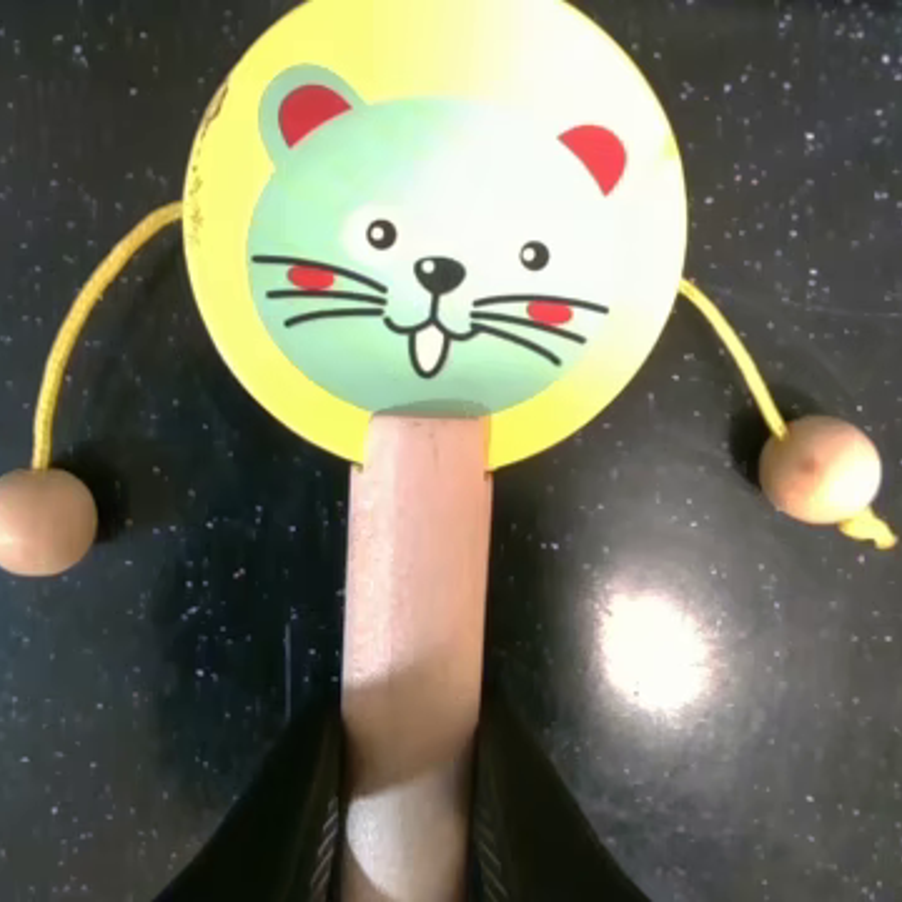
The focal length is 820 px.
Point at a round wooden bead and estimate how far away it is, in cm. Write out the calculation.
Position in the image: (38, 509)
Endpoints: (37, 472), (37, 575)
Size in the image = 575 - 472 = 103 px
Real size ~ 1.1 cm
Depth = focal length * real size / size in the image = 820 * 1.1 / 103 = 8.8 cm
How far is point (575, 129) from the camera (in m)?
0.071
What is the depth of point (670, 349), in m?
0.095
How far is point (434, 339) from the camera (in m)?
0.075
